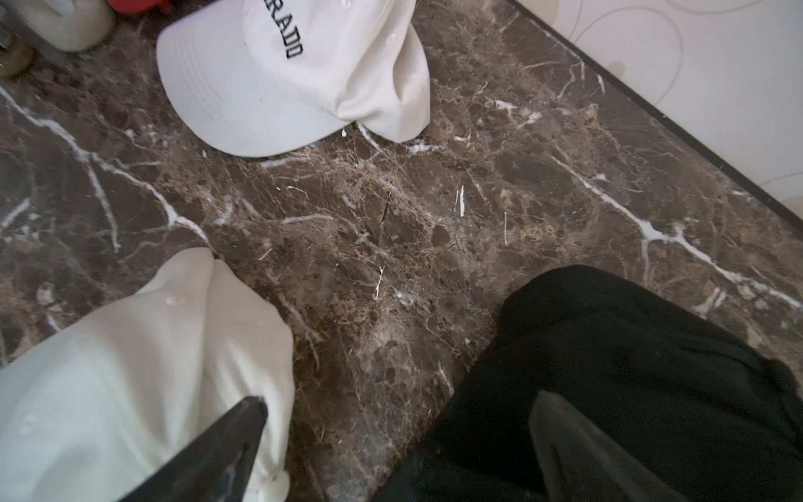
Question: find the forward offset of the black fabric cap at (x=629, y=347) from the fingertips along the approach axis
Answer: Close to 3.7 centimetres.

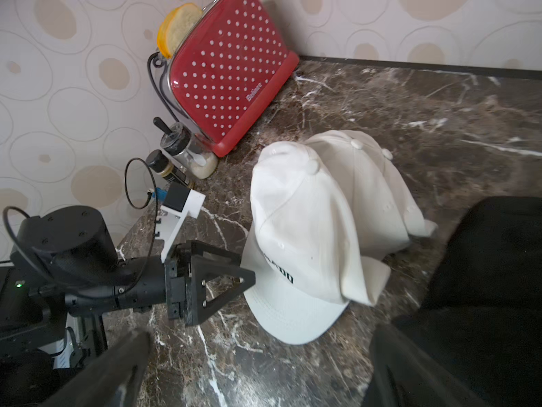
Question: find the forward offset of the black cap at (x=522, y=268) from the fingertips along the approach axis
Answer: Close to 5.7 centimetres.

